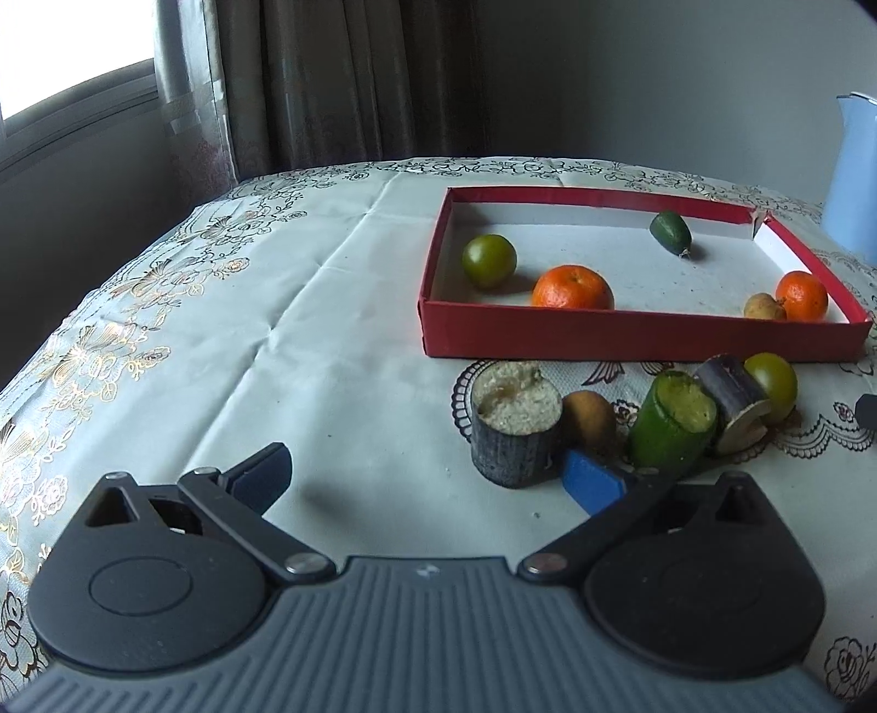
From the lens, the green-yellow round fruit at pixel <489, 260> is about 23.9 cm away.
Comparing how far the yellow-green fruit at pixel <773, 384> and the patterned tablecloth at pixel <246, 329> are from the camera, the farther is the patterned tablecloth.
When the brown fruit at pixel <590, 420> and the dark green fruit at pixel <670, 232> are compared by distance to the camera, the closer is the brown fruit.
In this image, the depth of the red tray at pixel <630, 331> is roughly 17.9 cm.
A string stretched from the brown fruit at pixel <590, 420> to the yellow-green fruit at pixel <773, 384> would measure 9.9 cm.
